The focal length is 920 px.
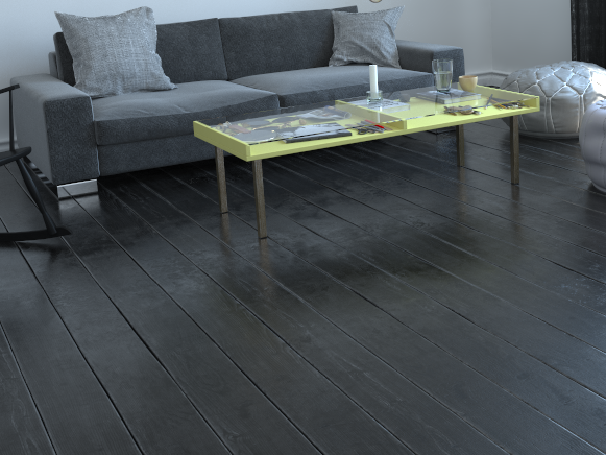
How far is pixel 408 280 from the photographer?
122 inches

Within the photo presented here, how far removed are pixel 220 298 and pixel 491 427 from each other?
1148mm

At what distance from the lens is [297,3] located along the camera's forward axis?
19.4 feet

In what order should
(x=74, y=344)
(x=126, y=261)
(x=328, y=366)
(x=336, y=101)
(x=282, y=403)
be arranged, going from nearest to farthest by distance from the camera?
(x=282, y=403)
(x=328, y=366)
(x=74, y=344)
(x=126, y=261)
(x=336, y=101)

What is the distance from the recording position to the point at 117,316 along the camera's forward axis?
2.99 meters

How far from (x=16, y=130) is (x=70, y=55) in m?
0.56

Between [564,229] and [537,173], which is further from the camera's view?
[537,173]

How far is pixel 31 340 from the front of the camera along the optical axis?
2862 mm

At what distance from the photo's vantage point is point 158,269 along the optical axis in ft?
11.1

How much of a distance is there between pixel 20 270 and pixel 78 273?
25cm

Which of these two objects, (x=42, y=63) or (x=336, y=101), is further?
(x=336, y=101)

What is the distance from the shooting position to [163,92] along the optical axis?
489cm

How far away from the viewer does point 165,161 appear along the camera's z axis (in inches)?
180

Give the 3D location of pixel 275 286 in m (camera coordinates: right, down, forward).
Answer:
(-0.09, 0.19, 3.14)

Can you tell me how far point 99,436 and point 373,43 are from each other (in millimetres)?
3604

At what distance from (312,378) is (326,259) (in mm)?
904

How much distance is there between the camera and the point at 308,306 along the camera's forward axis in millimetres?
2959

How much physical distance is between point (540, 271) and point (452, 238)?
1.52 ft

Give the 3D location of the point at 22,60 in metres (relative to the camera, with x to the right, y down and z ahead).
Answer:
(-1.61, -0.96, 5.26)

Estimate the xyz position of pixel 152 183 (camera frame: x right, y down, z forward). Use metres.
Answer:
(-0.74, -0.22, 4.60)

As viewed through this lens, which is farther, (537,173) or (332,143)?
(537,173)

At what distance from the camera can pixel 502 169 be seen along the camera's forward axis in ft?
14.4

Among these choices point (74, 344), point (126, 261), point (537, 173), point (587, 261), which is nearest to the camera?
point (74, 344)
